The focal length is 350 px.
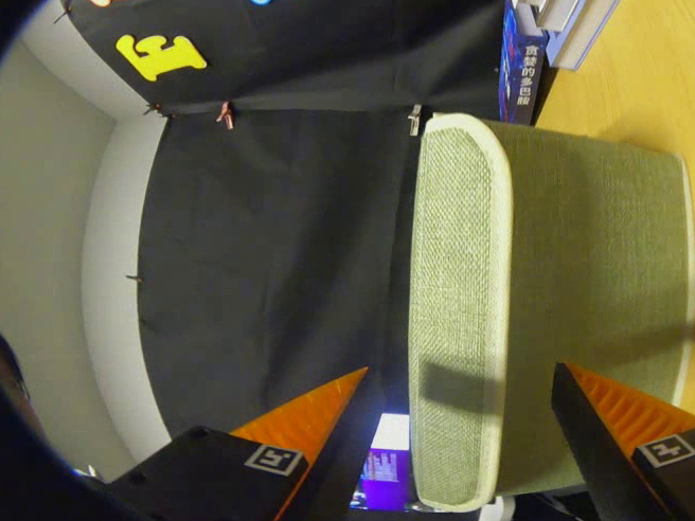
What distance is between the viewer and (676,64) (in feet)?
0.385

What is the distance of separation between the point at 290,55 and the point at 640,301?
1121 millimetres

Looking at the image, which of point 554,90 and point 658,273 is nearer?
point 658,273

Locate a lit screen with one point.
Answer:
(386, 469)

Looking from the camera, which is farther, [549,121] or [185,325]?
[185,325]

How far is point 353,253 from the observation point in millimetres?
1057

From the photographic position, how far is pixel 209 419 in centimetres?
119.5

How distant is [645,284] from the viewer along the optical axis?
0.458 ft

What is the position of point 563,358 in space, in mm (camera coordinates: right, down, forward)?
(106, 62, 148)

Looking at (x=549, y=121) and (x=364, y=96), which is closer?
(x=549, y=121)

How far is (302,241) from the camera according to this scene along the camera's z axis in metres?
1.115

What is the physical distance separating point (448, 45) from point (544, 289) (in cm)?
91.9

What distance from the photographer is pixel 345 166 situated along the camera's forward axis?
1090 millimetres

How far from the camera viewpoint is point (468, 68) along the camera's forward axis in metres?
0.820

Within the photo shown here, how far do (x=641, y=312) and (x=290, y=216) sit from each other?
1075mm

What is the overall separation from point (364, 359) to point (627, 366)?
3.022 ft

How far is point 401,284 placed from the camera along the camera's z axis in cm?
100.2

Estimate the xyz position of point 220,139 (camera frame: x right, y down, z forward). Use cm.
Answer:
(-55.8, -52.9, 128.9)

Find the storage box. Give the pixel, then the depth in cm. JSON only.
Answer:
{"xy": [598, 282], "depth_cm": 14.5}
